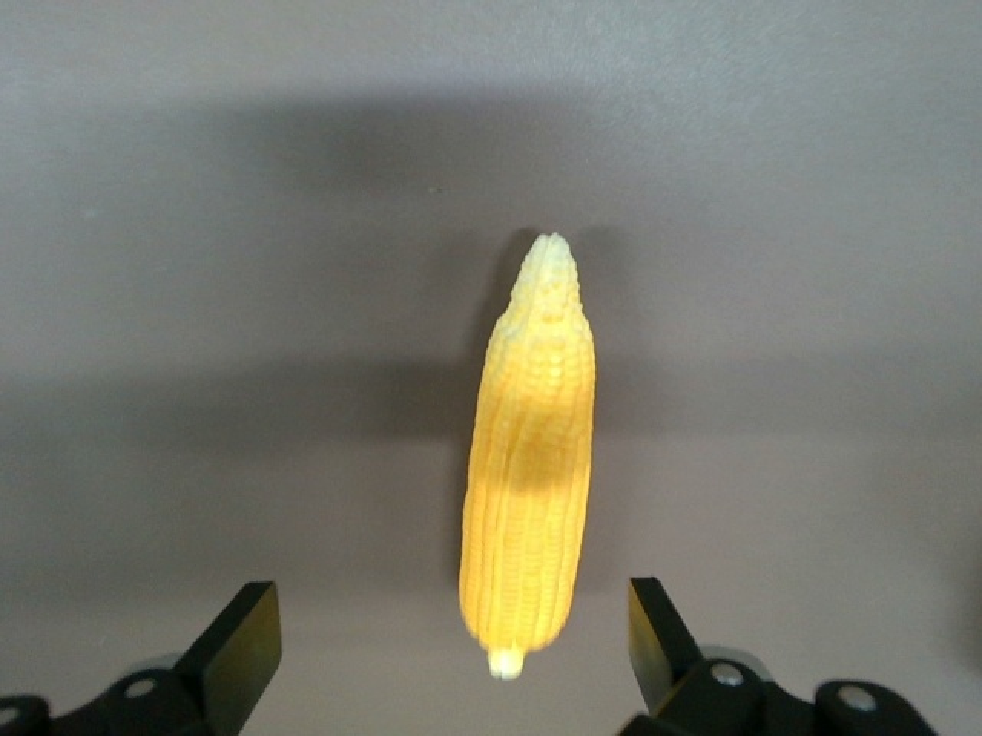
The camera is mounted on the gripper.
The along-axis distance from the fingertips to the corn at 533,422 works out to 41mm.
The end effector points straight at the corn at 533,422 after shifting 24mm to the right and 38mm up.
